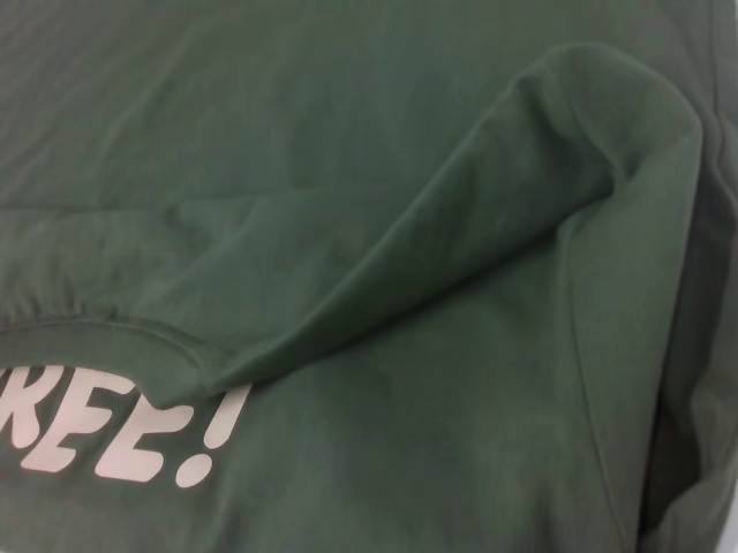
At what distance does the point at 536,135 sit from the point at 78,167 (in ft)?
0.860

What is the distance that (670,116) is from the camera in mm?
218

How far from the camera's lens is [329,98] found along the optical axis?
0.333m

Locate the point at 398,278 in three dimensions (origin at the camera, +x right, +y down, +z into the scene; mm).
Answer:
(7, 0, 226)

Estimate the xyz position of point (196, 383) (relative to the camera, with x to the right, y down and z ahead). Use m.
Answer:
(-0.071, 0.042, 0.278)

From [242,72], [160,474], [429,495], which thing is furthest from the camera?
[242,72]

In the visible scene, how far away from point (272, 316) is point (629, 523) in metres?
0.151

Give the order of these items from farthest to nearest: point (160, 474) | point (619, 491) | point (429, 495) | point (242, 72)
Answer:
point (242, 72) → point (160, 474) → point (429, 495) → point (619, 491)

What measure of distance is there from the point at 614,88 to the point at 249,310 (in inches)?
6.30

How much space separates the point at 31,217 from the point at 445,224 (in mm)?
254

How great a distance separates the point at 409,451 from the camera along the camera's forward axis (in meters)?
0.228

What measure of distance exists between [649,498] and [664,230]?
76 mm

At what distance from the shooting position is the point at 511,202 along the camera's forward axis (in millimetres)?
231

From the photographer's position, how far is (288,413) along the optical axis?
25.5cm

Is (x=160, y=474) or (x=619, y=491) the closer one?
(x=619, y=491)

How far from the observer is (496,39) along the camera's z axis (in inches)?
12.14

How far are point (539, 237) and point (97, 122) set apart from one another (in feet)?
0.898

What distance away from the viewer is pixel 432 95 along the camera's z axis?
307 mm

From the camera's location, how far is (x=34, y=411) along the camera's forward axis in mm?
302

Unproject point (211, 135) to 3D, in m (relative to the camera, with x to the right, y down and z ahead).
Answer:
(-0.082, -0.072, 0.352)

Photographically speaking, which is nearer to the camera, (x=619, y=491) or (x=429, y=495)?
(x=619, y=491)

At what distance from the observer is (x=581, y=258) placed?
0.720 ft

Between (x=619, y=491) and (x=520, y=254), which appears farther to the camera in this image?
(x=520, y=254)
